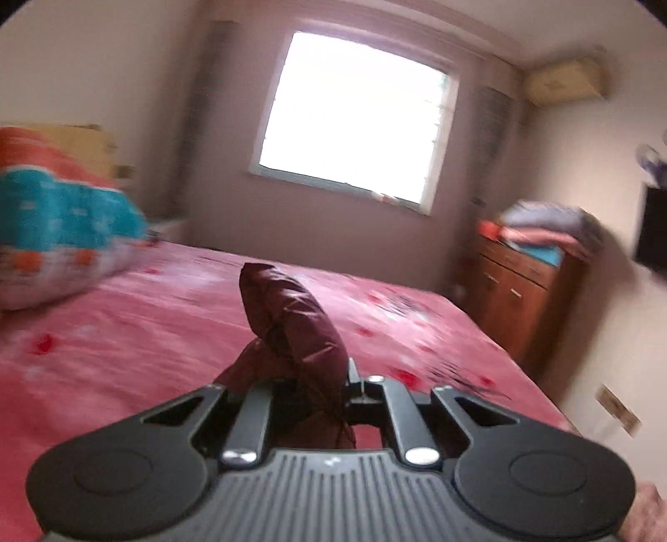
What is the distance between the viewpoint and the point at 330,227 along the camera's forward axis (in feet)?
7.533

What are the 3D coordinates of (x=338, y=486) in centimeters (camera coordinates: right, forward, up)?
(0.1, 5.2, -3.7)

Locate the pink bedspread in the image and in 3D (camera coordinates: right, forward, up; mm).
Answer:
[125, 334], at (-473, 605, -91)

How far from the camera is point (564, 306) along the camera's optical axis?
1.401m

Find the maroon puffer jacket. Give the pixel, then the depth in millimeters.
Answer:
(292, 325), 113 millimeters

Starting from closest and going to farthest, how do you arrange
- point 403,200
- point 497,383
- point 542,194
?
point 497,383
point 542,194
point 403,200

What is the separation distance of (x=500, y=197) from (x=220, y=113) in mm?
2287

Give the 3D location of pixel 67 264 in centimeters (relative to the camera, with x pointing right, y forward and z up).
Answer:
(-67.0, 58.2, 7.4)

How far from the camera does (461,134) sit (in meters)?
2.085

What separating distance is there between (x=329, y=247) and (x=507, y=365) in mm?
1694

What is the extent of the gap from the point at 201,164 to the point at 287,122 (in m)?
0.735

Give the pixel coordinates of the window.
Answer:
(354, 117)

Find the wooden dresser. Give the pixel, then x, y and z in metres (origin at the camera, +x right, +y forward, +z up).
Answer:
(521, 300), at (1.083, 1.563, -0.037)

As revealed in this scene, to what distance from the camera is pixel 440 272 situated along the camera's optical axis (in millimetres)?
2432

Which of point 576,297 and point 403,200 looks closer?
point 576,297

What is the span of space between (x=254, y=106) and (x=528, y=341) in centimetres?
242.5

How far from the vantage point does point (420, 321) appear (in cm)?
109.6

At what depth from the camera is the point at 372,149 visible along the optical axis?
2.215m

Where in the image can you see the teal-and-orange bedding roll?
(63, 234)

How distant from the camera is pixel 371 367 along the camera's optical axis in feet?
2.395

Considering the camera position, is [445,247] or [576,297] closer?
[576,297]

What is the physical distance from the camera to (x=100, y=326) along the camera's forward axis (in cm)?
59.6
